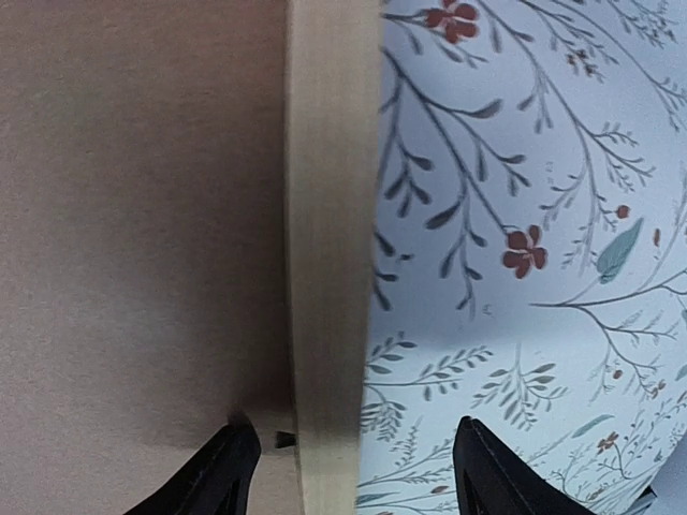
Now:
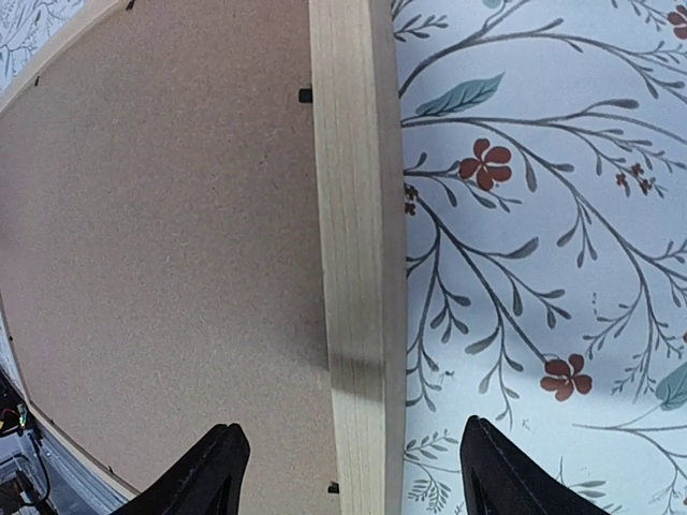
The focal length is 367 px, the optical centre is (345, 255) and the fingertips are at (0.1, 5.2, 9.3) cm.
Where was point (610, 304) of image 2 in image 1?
[562, 174]
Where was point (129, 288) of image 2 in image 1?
out of view
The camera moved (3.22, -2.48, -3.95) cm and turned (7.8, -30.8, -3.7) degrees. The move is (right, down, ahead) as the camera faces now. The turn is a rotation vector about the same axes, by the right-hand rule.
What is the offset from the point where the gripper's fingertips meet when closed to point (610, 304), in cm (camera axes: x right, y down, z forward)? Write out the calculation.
Match in image 1: (562, 174)
Lens distortion: large, but it has little effect on this depth
Corrected for the turn = (562, 174) rotated by (-7.8, 30.8, 3.7) degrees = (1010, 218)
Parallax in x = 1010 - 610 = 400 px
Pixels from centre = 1010 - 345 = 665 px
Depth = (focal length * move right - pixels from centre * move ahead) / parallax = (367 * 3.22 - 665 * (-3.95)) / 400 = (1181.74 - (-2626.75)) / 400 = 3808.49 / 400 = 9.5 cm
Right of the camera: about 8.4 cm
Down from the camera: about 1.5 cm
From the fingertips = (right, down, depth) - fingertips = (8.4, 1.5, 9.5) - (0.1, 5.2, 9.3) = (8.3, -3.7, 0.2) cm
Between the fingers? no
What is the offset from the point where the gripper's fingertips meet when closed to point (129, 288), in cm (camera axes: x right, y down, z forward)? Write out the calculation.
Match in image 1: out of view, so can't triangulate
Depth by eye: about 16.4 cm
Right of the camera: about -11.0 cm
Down from the camera: about 1.6 cm
From the fingertips = (right, down, depth) - fingertips = (-11.0, 1.6, 16.4) - (0.1, 5.2, 9.3) = (-11.1, -3.6, 7.1) cm
Between the fingers? no
